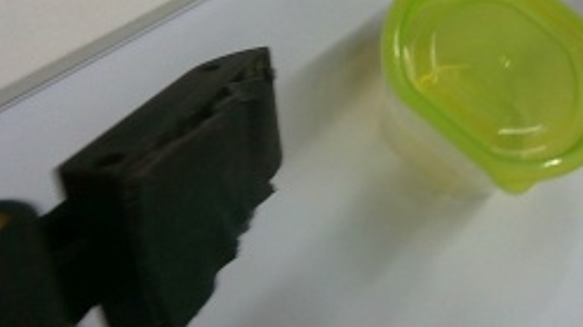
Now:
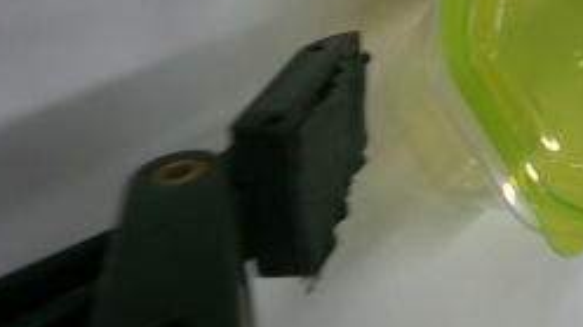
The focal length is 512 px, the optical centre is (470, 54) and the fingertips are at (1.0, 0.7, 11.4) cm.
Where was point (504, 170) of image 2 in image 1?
[464, 156]
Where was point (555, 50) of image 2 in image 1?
[482, 58]
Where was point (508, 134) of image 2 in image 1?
[458, 131]
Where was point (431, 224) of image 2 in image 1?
[447, 218]
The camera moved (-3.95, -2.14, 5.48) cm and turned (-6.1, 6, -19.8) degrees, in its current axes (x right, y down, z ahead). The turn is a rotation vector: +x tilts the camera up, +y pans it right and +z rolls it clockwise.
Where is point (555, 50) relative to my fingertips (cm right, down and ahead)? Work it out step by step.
Same point in image 1: (482, 58)
Lens distortion: small
With the camera's turn undone = (482, 58) rotated by (6.1, -6, 19.8) degrees = (437, -1)
Shift in x = 437 - 555 = -118 px
Pixels from centre = 437 - 470 = -33 px
Depth = (focal length × move right - pixels from centre × move ahead) / shift = (512 × (-3.95) - (-33) × 5.48) / (-118) = (-2022.4 - (-180.84)) / (-118) = -1841.56 / (-118) = 15.6 cm
Right of the camera = (x - centre x) × depth / focal length = (555 - 470) × 15.6 / 512 = 2.6 cm
Down from the camera = (y - centre y) × depth / focal length = (50 - 54) × 15.6 / 512 = -0.1 cm
Offset = (right, down, depth) - fingertips = (2.6, -0.1, 15.6) - (1.0, 0.7, 11.4) = (1.6, -0.8, 4.2) cm
Would the fingertips close on that exact spot? no
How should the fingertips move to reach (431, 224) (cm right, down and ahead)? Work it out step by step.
Same point in image 1: (447, 218)
Lens distortion: small
With the camera's turn undone = (447, 218) rotated by (6.1, -6, 19.8) degrees = (351, 136)
Shift in y = 136 - 224 = -88 px
Pixels from centre = 136 - 54 = 82 px
Depth = (focal length × move down - pixels from centre × move ahead) / shift = (512 × (-2.14) - 82 × 5.48) / (-88) = (-1095.68 - 449.36) / (-88) = -1545.04 / (-88) = 17.6 cm
Right of the camera = (x - centre x) × depth / focal length = (431 - 470) × 17.6 / 512 = -1.3 cm
Down from the camera = (y - centre y) × depth / focal length = (224 - 54) × 17.6 / 512 = 5.8 cm
Offset = (right, down, depth) - fingertips = (-1.3, 5.8, 17.6) - (1.0, 0.7, 11.4) = (-2.3, 5.1, 6.2) cm
Would the fingertips close on that exact spot? no
